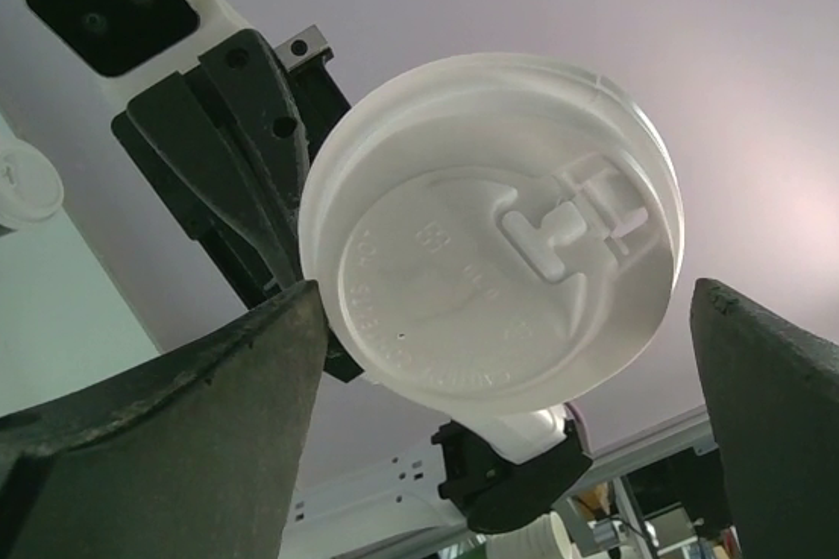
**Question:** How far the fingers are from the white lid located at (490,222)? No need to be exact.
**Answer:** 0.02 meters

